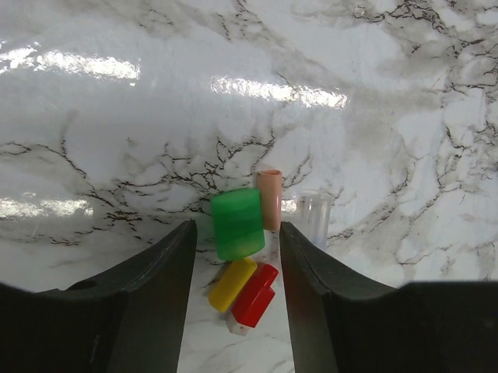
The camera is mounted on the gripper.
| the small hollow orange pen cap @ (268, 180) distance from viewpoint | 15.5 centimetres |
| the yellow cap @ (241, 270) z distance from camera | 15.9 centimetres |
| camera-to-green cap @ (236, 209) distance | 14.4 centimetres |
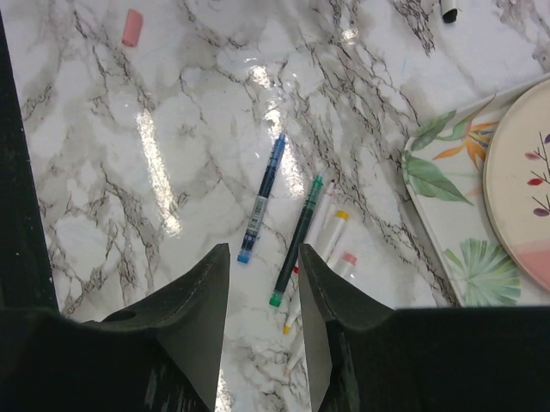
| the green pen @ (301, 231) distance from viewpoint | 28.3 centimetres |
| the blue pen @ (260, 205) z distance from camera | 28.5 centimetres |
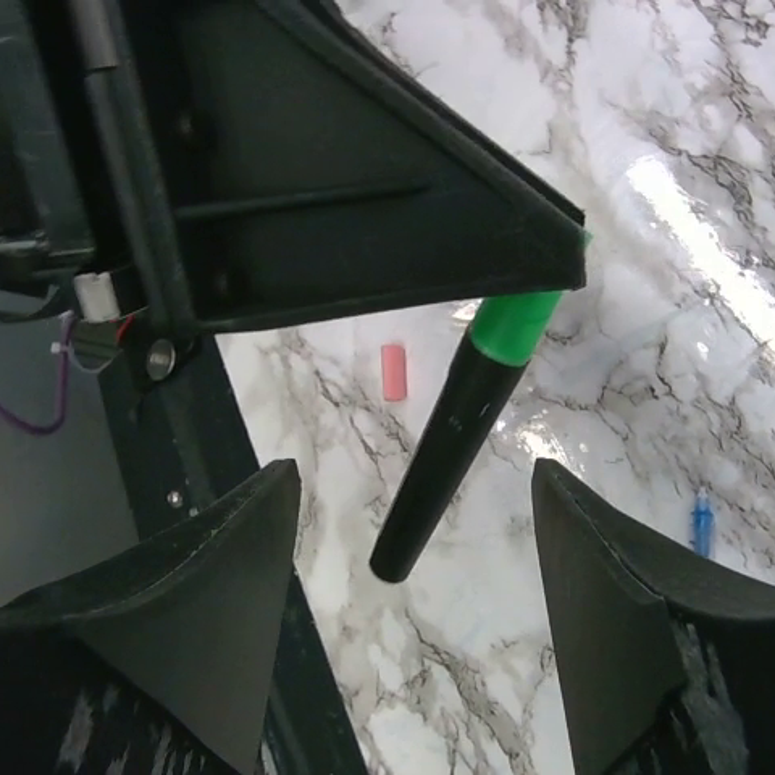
| the pink-ended marker @ (394, 359) distance from viewpoint | 35.5 centimetres |
